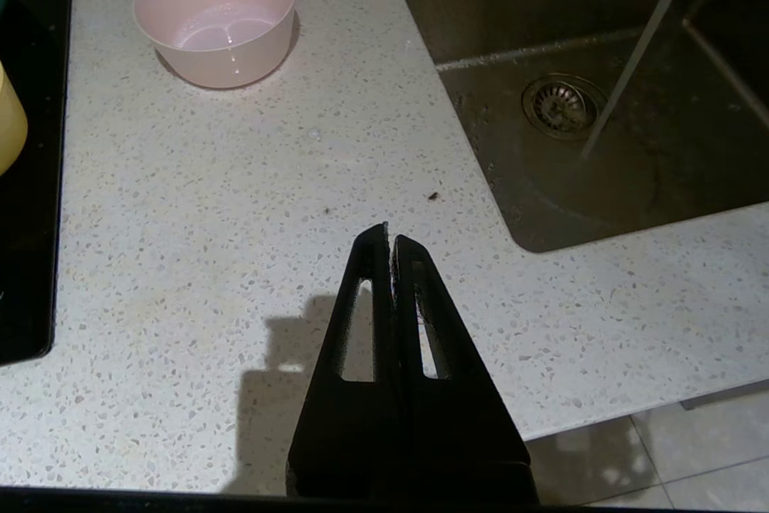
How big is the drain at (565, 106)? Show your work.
Real size ~ 10.3 cm
Endpoints: (527, 87), (593, 121)
Size in the image = sqrt((593 - 527)**2 + (121 - 87)**2) = 74 px
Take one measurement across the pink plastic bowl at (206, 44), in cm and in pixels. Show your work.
Real size ~ 10.2 cm
Endpoints: (154, 44), (289, 44)
Size in the image = 289 - 154 = 135 px
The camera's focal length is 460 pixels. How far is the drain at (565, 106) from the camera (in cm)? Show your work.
Distance from the camera = focal length * real size / size in the image = 460 * 10.3 / 74 = 64.0 cm
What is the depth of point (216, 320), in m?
0.291
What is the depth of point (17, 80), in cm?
38.2
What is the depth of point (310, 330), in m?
0.283
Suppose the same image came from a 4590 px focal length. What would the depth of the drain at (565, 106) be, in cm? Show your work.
Distance from the camera = focal length * real size / size in the image = 4590 * 10.3 / 74 = 638.9 cm
